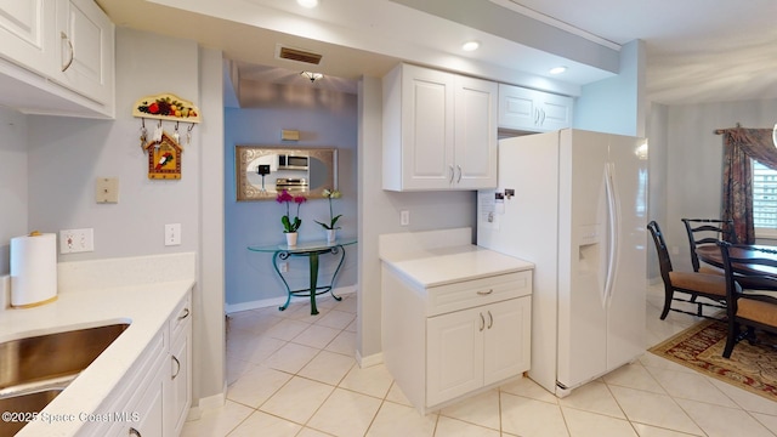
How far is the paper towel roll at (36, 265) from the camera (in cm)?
139.7
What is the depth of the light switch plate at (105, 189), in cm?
166.8
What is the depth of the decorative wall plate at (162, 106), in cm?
174.9
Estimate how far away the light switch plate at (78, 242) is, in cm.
163.1
